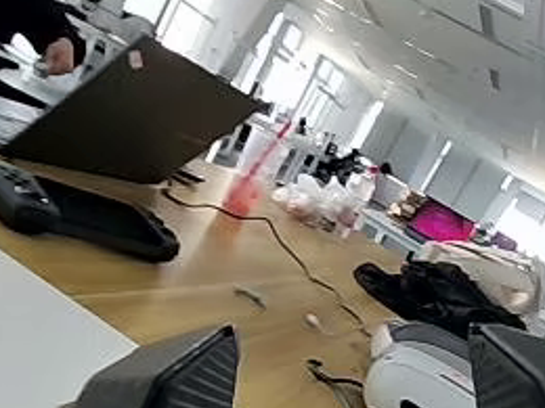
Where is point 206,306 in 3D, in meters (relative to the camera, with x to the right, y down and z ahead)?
(-0.074, 0.117, 0.730)

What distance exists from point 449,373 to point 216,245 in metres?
0.486

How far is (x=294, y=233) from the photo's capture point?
1.464 m

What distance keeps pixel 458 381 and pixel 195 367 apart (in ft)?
1.829

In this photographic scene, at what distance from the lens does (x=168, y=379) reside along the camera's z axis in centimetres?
7.4

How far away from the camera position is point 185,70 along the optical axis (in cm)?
93.6

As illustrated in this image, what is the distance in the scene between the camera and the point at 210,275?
84.5 cm

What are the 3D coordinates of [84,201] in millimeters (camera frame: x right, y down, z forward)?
(-209, 1, 769)

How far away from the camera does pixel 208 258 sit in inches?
35.93

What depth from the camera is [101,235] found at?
2.390 feet

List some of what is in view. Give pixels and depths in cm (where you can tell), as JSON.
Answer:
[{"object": "laptop", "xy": [126, 109]}, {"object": "wooden desk", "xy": [223, 289], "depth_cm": 81.3}]

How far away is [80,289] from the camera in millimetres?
616

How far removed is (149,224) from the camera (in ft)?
2.645
